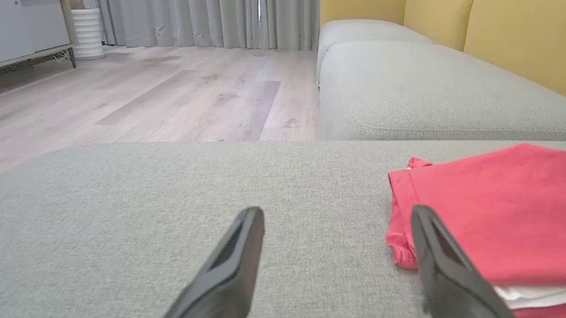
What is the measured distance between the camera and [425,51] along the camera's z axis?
48.90 inches

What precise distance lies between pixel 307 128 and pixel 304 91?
61.4cm

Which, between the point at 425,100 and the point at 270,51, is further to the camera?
the point at 270,51

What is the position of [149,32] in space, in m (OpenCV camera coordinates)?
(-1.234, -1.183, 3.740)

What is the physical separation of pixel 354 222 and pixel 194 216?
128mm

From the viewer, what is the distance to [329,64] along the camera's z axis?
4.240ft

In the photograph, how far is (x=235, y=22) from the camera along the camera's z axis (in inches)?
142.65

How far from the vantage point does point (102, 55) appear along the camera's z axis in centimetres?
320.8

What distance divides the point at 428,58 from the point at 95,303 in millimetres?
1093

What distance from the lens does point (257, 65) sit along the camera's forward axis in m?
2.872

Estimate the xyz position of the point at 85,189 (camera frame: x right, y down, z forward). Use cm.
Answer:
(-18.2, 2.9, 36.8)

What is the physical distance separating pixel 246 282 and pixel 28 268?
0.817 ft

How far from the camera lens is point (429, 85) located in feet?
2.518

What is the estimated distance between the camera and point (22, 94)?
2.180 m

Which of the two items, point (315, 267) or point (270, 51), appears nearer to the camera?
point (315, 267)

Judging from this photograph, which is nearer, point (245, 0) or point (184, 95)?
point (184, 95)

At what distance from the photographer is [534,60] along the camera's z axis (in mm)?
1000

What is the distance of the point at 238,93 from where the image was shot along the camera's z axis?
2.168 metres

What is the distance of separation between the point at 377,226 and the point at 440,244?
0.200 metres

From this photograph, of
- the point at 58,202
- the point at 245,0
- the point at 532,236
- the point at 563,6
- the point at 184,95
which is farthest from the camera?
the point at 245,0

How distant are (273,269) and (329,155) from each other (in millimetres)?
196

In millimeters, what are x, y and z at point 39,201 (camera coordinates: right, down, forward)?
(-216, 39, 354)

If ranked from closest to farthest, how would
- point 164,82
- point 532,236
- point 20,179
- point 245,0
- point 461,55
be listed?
1. point 532,236
2. point 20,179
3. point 461,55
4. point 164,82
5. point 245,0
